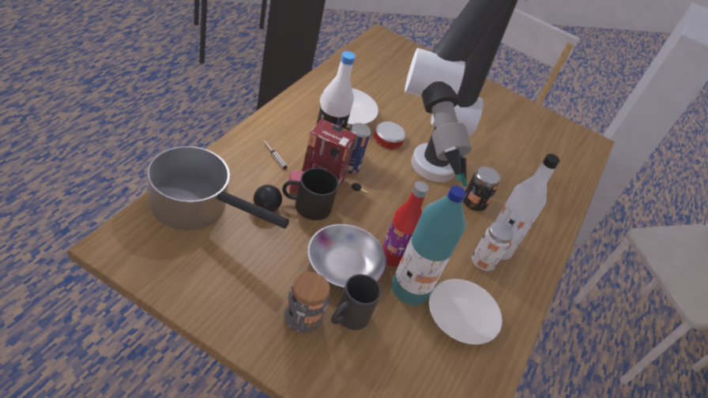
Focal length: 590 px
Seen from the camera, the can located at (x=358, y=146) lies at a depth of one hundred forty-six centimetres.
Relative to the camera, the jar located at (x=481, y=189) sits at a depth of one hundred forty-eight centimetres.
The distance between the lens and point (x=475, y=225) is one hundred fifty centimetres.
The photo places the mug located at (x=354, y=309) at a depth of one hundred sixteen centimetres.
Looking at point (x=573, y=395) and the box located at (x=329, y=149), the camera sits closer to the box located at (x=329, y=149).
The distance separating the box located at (x=329, y=149) and the jar located at (x=481, y=189) is roughly forty centimetres.
